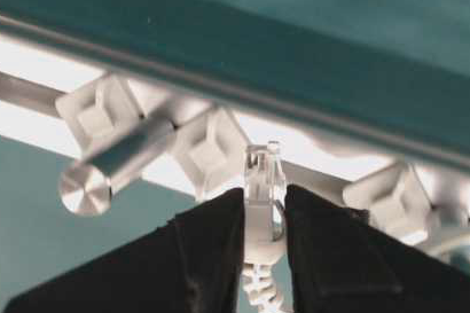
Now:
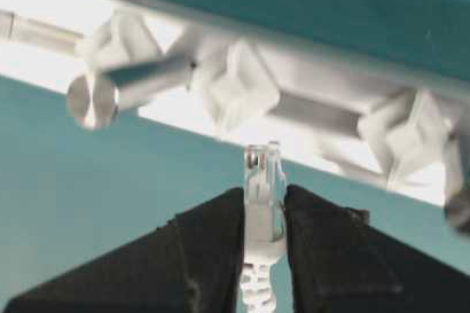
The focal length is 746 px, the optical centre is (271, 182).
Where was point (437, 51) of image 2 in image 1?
[157, 31]
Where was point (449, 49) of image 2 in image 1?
[168, 31]
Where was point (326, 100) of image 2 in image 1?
[30, 78]
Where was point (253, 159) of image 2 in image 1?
moved
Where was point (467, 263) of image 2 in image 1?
hidden
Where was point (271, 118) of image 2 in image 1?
out of view
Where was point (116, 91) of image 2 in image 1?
moved
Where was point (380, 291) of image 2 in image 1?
on the gripper
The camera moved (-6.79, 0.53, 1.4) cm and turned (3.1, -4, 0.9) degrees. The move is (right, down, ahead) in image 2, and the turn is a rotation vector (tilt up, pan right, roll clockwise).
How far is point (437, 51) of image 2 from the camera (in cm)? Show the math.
Same point in image 1: (157, 31)
Lens distortion: small
Corrected for the turn = (157, 31) rotated by (-3.1, 4, -0.9) degrees = (209, 75)
Shift in x = 209 - 437 = -228 px
Pixels from centre = 209 - 271 = -62 px
Depth = (focal length * move right - pixels from centre * move ahead) / shift = (746 * (-6.79) - (-62) * 1.4) / (-228) = (-5065.34 - (-86.8)) / (-228) = -4978.54 / (-228) = 21.8 cm
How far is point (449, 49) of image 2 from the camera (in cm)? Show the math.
Same point in image 1: (168, 31)
Lens distortion: small
Corrected for the turn = (168, 31) rotated by (-3.1, 4, -0.9) degrees = (219, 75)
Shift in x = 219 - 449 = -230 px
Pixels from centre = 219 - 271 = -52 px
Depth = (focal length * move right - pixels from centre * move ahead) / shift = (746 * (-6.79) - (-52) * 1.4) / (-230) = (-5065.34 - (-72.8)) / (-230) = -4992.54 / (-230) = 21.7 cm
